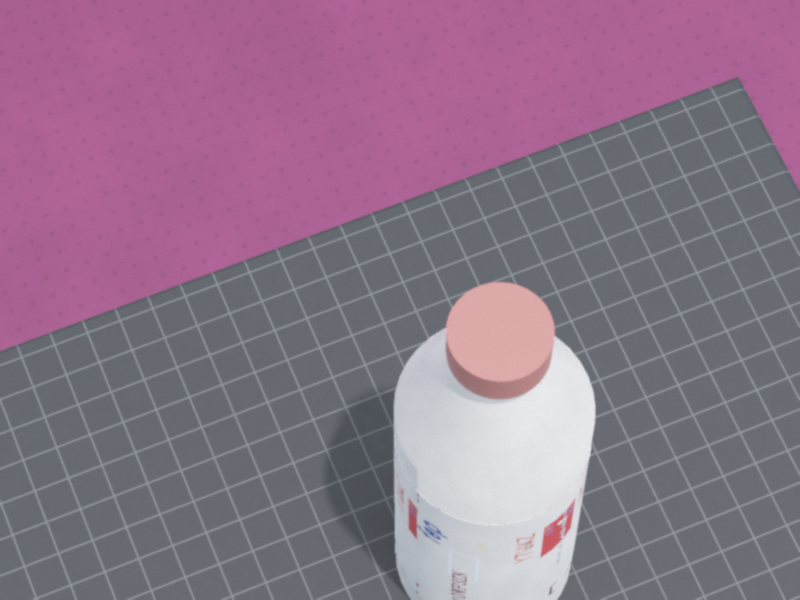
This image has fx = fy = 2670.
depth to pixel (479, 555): 82 centimetres
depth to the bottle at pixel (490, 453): 76 centimetres
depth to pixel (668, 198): 96 centimetres
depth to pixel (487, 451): 76 centimetres
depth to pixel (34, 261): 166 centimetres
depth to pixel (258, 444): 92 centimetres
